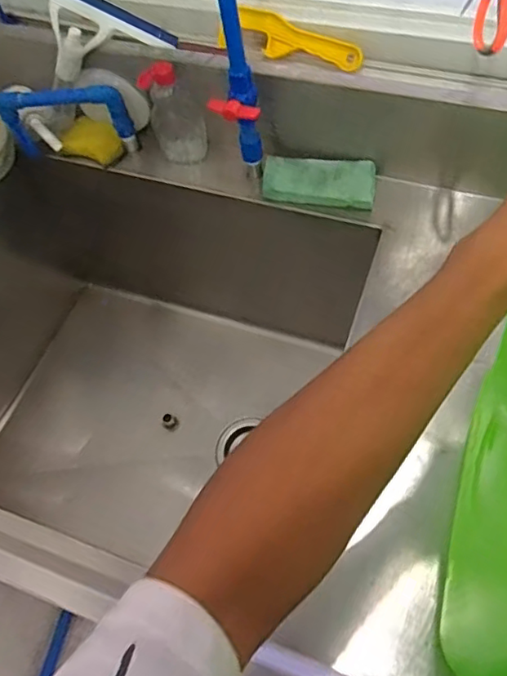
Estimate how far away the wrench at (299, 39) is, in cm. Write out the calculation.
Edges: (239, 18), (362, 67)
Real span across the line of sight ≈ 17.4 cm
Span in pixels = √((362 - 239)² + (67 - 18)²) = 132 px
Focal length ≈ 580 px
Depth = focal length × real span / span in pixels = 580 × 17.4 / 132 = 76.5 cm
